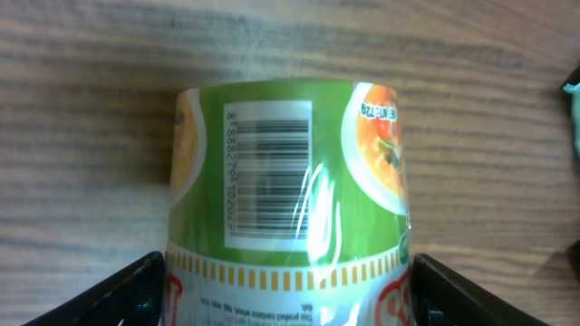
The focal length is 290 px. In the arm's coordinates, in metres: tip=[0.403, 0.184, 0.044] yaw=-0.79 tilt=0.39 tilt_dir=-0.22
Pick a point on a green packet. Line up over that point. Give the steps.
Green packet: pixel (291, 226)
Going straight down, the gripper lands at: (254, 212)
Gap right in the picture ~ -0.008 m, ignoring height (the point only appears right of the landing spot because of the viewpoint)
Gap up in the picture ~ 0.028 m, ignoring height (the point only appears below the landing spot because of the viewpoint)
Picture right, in the arm's axes = (cos(yaw), sin(yaw)) = (cos(-0.79), sin(-0.79)) = (0.704, -0.710)
Picture up, in the arm's axes = (-sin(yaw), cos(yaw)) = (0.710, 0.704)
Move = gap right * picture right + gap up * picture up = -0.008 * (0.704, -0.710) + 0.028 * (0.710, 0.704) = (0.014, 0.025) m
Target = tip + move = (0.403, 0.184) + (0.014, 0.025) = (0.417, 0.209) m
Length of the move = sqrt(0.014**2 + 0.025**2) = 0.029 m
Lined up before the move (within 0.02 m)? 0.029 >= 0.02, so no
